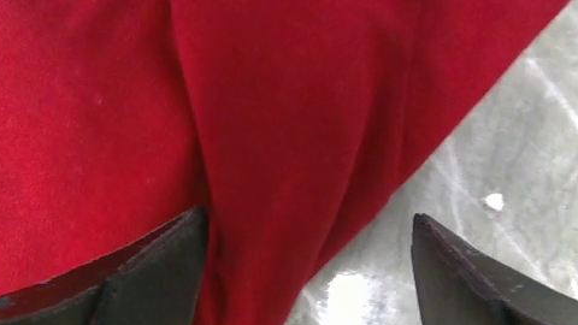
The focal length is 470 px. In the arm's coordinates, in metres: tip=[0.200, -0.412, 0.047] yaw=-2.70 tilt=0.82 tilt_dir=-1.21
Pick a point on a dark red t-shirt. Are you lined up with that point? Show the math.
Dark red t-shirt: at (184, 18)
Where the gripper would land if lowered straight down: (308, 221)
Error right in the image: about -0.037 m
Error up in the image: about 0.062 m
Image right, in the arm's axes = (cos(yaw), sin(yaw)) = (cos(-2.70), sin(-2.70)) = (-0.904, -0.427)
Image up, in the arm's axes = (-sin(yaw), cos(yaw)) = (0.427, -0.904)
Move = error right * image right + error up * image up = -0.037 * (-0.904, -0.427) + 0.062 * (0.427, -0.904) = (0.060, -0.040) m
Goal = tip + move = (0.200, -0.412) + (0.060, -0.040) = (0.260, -0.452) m
Distance to move = sqrt(0.060^2 + (-0.040)^2) = 0.072 m
Lined up (within 0.02 m)? 0.072 >= 0.02, so no
